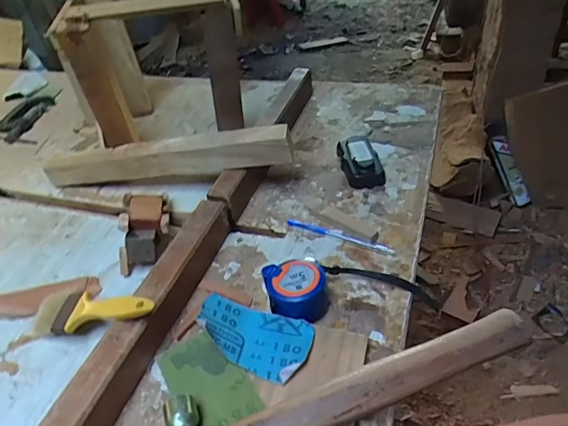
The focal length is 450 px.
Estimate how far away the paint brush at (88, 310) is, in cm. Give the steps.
Edge pixels: (35, 317), (155, 306)
Real size parallel to the image plane: about 12.0 cm
Size in the image = sqrt((155 - 35)^2 + (317 - 306)^2) = 121 px
Distance from the camera = focal length * real size / size in the image = 450 * 12.0 / 121 = 44.6 cm
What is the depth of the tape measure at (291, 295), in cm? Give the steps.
Edge pixels: (265, 290), (327, 290)
Real size parallel to the image plane: about 6.4 cm
Size in the image = 327 - 265 = 62 px
Distance from the camera = focal length * real size / size in the image = 450 * 6.4 / 62 = 46.5 cm
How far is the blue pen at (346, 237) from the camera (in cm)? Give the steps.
Edge pixels: (287, 220), (395, 251)
Real size parallel to the image plane: about 13.7 cm
Size in the image = sqrt((395 - 287)^2 + (251 - 220)^2) = 112 px
Distance from the camera = focal length * real size / size in the image = 450 * 13.7 / 112 = 55.0 cm
